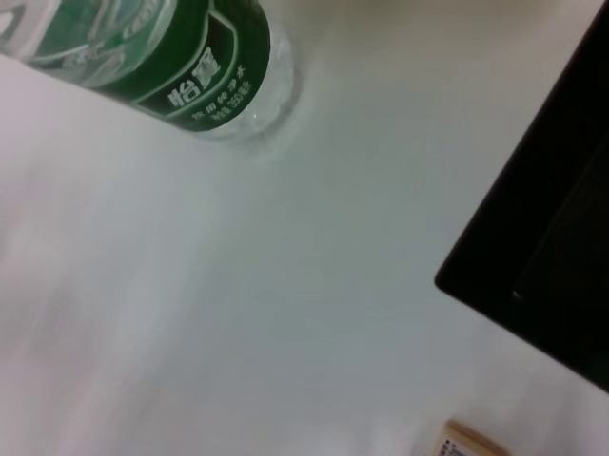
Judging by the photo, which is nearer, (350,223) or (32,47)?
(32,47)

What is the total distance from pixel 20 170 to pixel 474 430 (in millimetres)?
261

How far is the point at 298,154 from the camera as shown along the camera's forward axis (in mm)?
240

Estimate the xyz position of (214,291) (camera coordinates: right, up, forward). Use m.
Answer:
(-0.042, -0.027, 0.251)

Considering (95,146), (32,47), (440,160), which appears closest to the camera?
(32,47)

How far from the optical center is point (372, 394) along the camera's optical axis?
21.6cm

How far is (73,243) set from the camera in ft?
0.95

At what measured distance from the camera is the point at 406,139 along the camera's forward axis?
22.1cm

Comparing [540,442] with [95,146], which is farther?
[95,146]

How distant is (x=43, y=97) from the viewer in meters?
0.31

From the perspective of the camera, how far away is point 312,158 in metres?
0.24

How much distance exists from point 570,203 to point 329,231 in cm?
8.8

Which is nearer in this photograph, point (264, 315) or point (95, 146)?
point (264, 315)

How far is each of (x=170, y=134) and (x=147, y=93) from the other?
84 mm

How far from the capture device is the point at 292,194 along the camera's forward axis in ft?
0.79

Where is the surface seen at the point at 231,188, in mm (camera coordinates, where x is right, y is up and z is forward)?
(-35, 18, 253)

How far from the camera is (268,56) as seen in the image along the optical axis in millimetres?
216

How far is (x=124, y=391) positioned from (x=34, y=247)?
0.308 feet

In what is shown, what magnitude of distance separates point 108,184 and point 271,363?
123 millimetres

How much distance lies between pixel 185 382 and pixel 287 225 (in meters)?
0.08

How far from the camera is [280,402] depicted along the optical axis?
232 millimetres

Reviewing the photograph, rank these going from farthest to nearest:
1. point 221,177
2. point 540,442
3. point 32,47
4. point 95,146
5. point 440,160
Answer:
point 95,146, point 221,177, point 440,160, point 540,442, point 32,47

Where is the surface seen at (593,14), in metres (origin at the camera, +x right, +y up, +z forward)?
(0.096, 0.073, 0.197)
